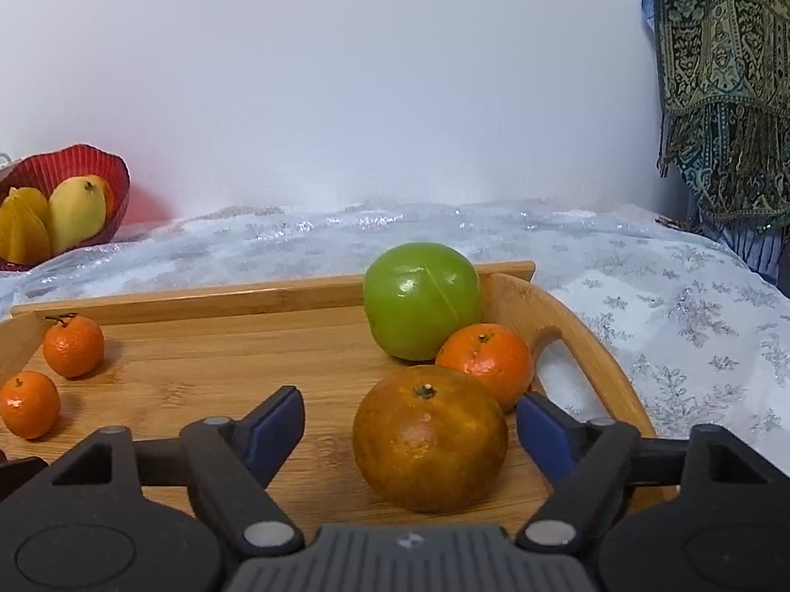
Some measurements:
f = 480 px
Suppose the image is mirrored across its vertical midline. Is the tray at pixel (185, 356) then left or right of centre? right
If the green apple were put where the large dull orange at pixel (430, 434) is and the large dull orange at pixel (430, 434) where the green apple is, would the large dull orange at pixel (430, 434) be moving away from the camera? yes
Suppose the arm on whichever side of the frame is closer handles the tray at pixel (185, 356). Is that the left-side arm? yes
